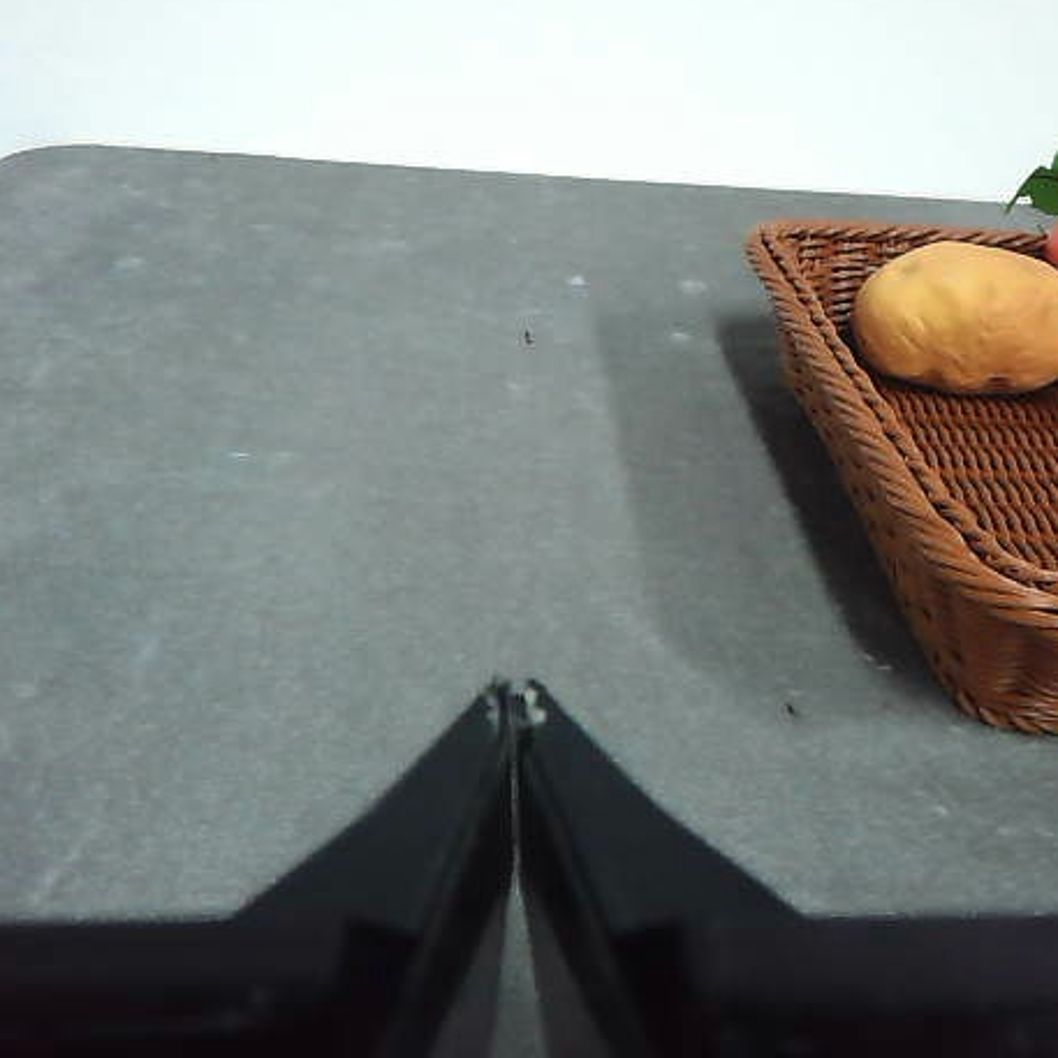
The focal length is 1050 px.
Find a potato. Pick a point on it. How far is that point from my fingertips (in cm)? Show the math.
Where the fingertips would meet: pixel (514, 716), depth ≈ 13.3 cm
Potato: pixel (964, 318), depth ≈ 43.1 cm
Forward = object depth - fingertip depth = 43.1 - 13.3 = 29.8 cm
Right of the fingertips ≈ 18.3 cm
Down from the fingertips ≈ -10.3 cm
Distance = √(forward² + right² + down²) = √(29.8² + 18.3² + (-10.3)²) = 36.5 cm
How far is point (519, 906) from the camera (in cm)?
24.1
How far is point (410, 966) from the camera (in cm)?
7.1
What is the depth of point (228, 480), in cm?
38.3
